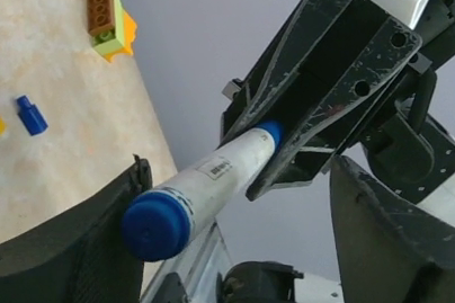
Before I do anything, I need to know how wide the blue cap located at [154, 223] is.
1.4 cm

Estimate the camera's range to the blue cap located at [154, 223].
10.0 cm

